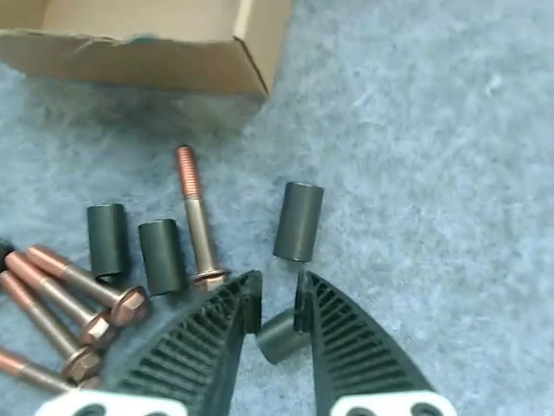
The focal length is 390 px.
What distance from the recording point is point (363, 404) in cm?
7.3

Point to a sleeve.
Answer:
(281, 336)

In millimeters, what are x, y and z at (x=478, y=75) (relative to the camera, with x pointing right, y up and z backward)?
(87, 61, -179)

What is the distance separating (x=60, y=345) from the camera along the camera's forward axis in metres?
0.187

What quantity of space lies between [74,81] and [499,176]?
22.4 centimetres

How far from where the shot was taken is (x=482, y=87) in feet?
0.584

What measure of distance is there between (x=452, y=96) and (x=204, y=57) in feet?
0.367

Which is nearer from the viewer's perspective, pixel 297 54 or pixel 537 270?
pixel 537 270

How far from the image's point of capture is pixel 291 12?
0.658 ft

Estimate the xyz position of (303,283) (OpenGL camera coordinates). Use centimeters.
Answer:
(0.5, -2.3, -12.0)

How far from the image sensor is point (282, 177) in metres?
0.189

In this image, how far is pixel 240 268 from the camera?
187 mm

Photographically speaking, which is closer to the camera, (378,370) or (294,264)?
(378,370)

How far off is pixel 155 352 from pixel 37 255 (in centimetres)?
14.7

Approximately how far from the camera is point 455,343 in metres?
0.166

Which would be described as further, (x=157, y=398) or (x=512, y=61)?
(x=512, y=61)

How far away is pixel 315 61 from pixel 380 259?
101 millimetres

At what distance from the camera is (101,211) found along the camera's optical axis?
0.188 metres
